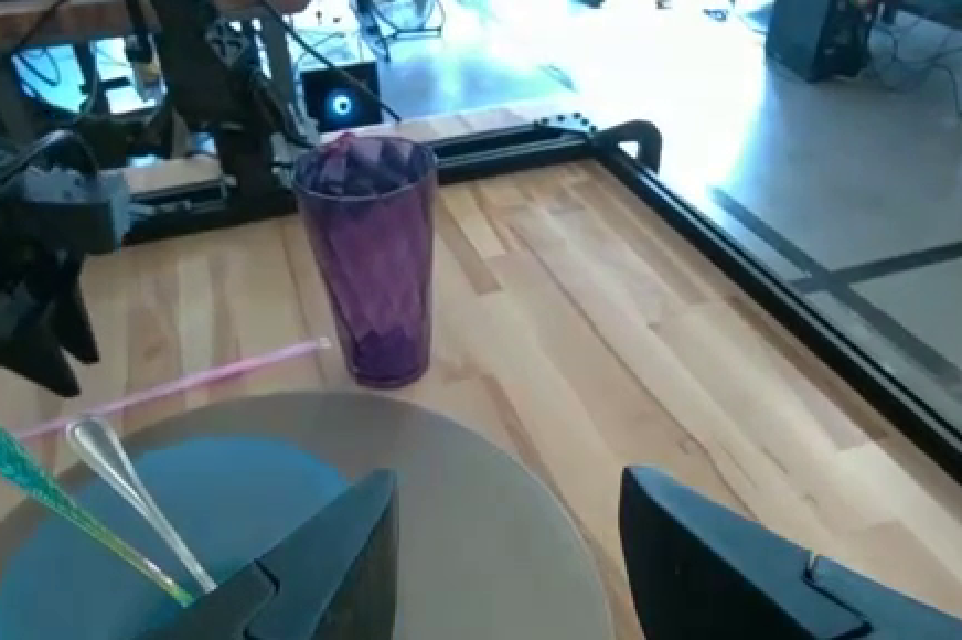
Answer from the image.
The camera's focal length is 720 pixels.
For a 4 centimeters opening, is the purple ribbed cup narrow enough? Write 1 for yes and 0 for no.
0

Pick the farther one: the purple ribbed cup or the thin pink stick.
thin pink stick

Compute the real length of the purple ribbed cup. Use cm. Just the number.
16.8

